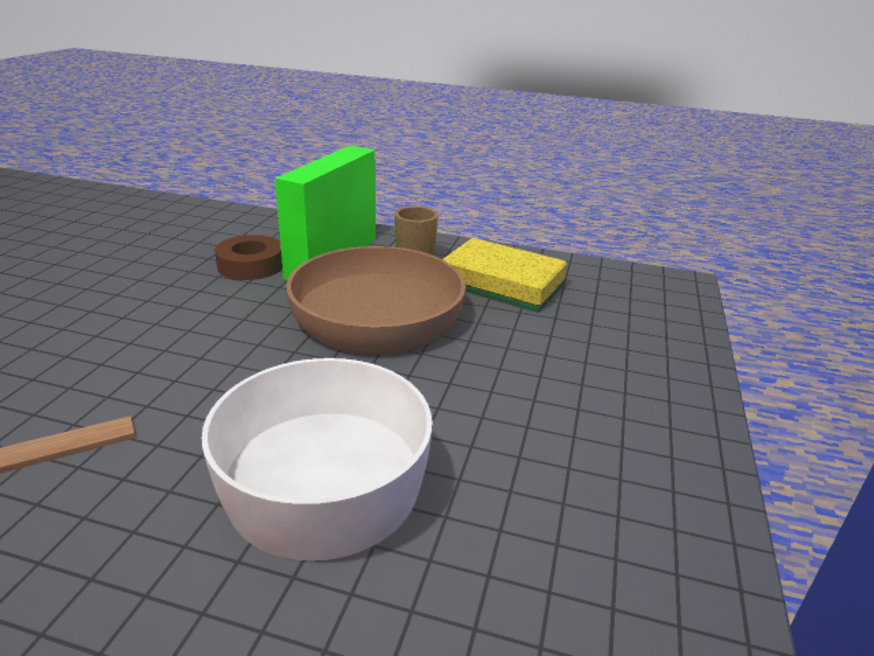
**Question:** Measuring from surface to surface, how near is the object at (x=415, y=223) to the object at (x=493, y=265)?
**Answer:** 1in

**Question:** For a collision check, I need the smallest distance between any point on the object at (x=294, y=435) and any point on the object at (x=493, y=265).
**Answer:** 8in

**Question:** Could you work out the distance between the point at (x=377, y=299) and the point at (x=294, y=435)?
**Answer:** 7in

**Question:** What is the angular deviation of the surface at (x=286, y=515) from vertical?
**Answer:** 4°

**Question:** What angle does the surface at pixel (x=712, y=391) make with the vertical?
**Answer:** 90°

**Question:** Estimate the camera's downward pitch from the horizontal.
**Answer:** 31°

